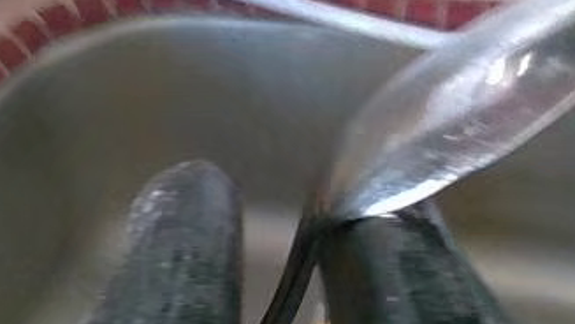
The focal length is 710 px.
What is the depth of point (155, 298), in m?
0.066
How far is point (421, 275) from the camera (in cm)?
7.0
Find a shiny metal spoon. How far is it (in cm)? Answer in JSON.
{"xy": [470, 101], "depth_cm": 8.2}
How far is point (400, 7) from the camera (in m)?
0.342
